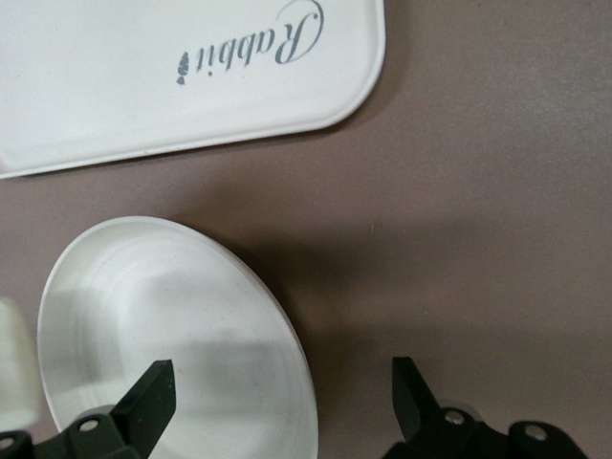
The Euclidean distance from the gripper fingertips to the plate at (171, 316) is 94 mm.
